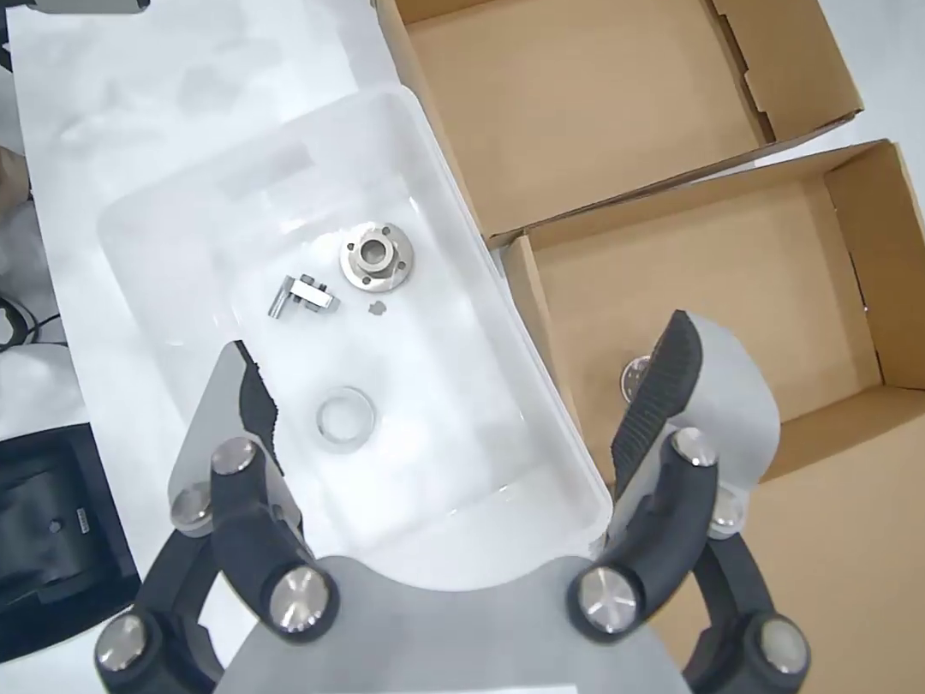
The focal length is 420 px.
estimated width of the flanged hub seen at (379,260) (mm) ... 57
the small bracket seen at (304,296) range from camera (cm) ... 32
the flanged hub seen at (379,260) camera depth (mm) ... 329
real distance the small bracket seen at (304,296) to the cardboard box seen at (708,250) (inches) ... 13
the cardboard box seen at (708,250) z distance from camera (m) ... 0.35
